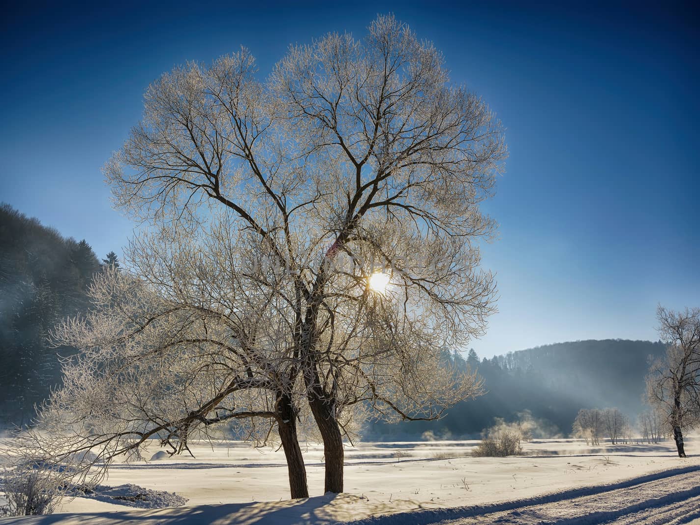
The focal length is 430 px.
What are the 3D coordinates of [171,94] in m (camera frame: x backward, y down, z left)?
(-8.94, -3.48, 3.69)

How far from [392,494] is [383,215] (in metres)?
5.87

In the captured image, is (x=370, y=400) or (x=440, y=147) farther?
(x=370, y=400)

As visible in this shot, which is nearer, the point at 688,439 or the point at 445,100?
the point at 445,100

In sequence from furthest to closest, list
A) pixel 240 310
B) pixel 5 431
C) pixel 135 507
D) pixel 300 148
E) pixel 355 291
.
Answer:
pixel 5 431 → pixel 135 507 → pixel 300 148 → pixel 355 291 → pixel 240 310

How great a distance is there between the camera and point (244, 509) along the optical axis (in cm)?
616

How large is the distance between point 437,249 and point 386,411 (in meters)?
4.04

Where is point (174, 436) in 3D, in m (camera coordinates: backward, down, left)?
(-7.87, 3.17, 3.20)

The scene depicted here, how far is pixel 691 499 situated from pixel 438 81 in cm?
984

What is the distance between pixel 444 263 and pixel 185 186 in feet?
19.7

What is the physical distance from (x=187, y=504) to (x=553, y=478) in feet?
35.4

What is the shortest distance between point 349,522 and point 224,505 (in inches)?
91.0

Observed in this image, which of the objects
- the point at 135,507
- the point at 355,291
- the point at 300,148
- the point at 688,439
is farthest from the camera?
the point at 688,439

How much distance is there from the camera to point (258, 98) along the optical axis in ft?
30.8

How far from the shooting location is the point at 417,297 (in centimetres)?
871

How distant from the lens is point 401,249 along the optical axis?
25.9 feet

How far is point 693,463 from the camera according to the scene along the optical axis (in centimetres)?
1659

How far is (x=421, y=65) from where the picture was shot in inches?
342

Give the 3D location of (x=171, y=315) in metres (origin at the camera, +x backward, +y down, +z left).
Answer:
(-7.43, 0.91, 3.06)

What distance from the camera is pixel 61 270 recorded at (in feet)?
219

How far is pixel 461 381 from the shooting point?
9.75m

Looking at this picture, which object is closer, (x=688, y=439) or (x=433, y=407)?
(x=433, y=407)

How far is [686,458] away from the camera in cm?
2275
